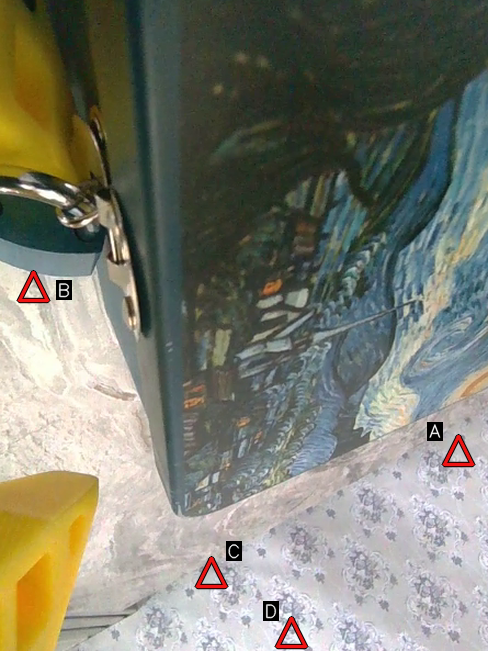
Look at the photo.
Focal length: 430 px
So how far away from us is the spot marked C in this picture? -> 61 cm
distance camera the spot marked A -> 65 cm
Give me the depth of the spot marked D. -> 56 cm
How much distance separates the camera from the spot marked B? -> 13 cm
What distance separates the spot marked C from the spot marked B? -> 60 cm
